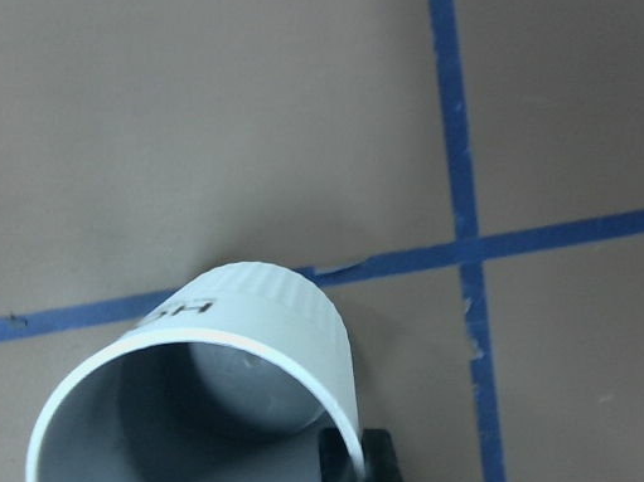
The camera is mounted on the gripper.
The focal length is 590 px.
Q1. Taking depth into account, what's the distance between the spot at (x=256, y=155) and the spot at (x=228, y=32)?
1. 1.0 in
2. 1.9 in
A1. 2.

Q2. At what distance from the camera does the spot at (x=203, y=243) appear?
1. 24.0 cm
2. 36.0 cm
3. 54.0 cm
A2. 1.

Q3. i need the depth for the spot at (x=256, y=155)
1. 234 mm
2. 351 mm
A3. 1.

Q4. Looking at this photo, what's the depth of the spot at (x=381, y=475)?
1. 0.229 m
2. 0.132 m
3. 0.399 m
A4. 2.

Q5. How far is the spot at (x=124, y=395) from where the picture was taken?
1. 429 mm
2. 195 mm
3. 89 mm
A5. 2.

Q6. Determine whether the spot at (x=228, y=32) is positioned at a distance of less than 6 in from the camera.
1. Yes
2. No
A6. 2.

